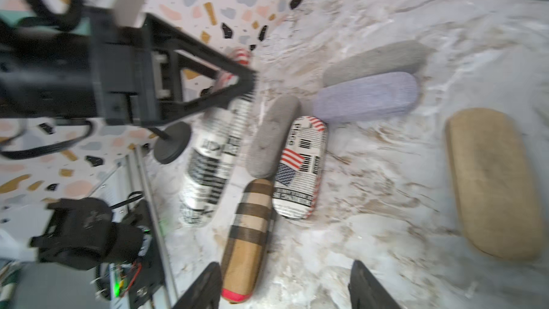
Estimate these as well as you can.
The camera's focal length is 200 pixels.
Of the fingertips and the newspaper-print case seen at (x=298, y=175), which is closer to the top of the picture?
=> The newspaper-print case seen at (x=298, y=175).
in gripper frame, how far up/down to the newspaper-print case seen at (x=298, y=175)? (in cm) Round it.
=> Down by 7 centimetres.
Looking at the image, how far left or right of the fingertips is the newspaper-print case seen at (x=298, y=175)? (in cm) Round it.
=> Right by 2 centimetres.
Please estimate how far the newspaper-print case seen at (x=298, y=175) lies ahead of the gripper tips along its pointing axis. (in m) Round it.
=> ~0.20 metres.
